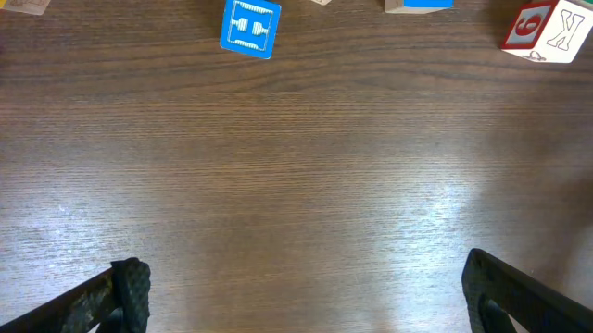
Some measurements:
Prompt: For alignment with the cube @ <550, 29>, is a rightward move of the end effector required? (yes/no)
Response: Yes.

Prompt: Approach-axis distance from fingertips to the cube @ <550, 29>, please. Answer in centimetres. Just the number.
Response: 13.3

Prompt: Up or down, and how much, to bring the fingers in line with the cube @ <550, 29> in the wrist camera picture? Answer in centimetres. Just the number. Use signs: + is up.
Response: +6.8

